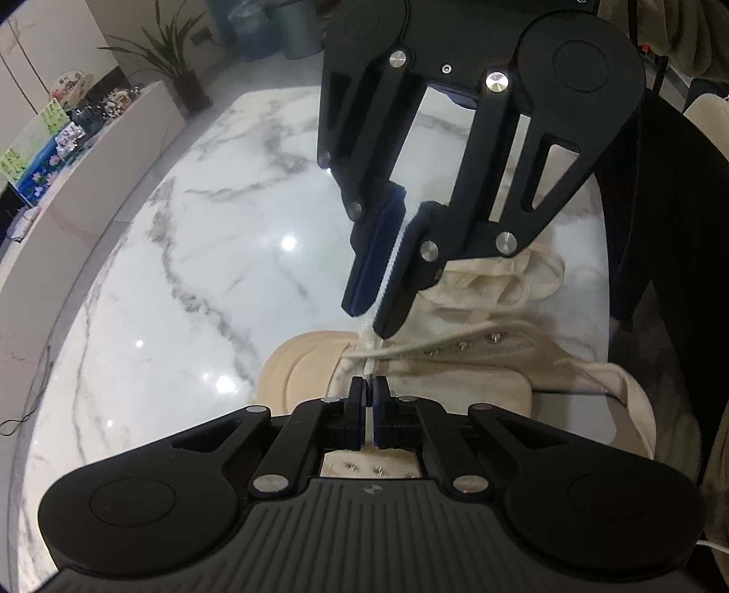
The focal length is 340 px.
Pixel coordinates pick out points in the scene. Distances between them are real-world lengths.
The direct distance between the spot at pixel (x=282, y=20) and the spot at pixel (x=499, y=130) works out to 75.7 inches.
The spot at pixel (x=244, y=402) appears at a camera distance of 9.7 inches.
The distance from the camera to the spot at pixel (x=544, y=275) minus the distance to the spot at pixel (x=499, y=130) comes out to 6.6 inches.
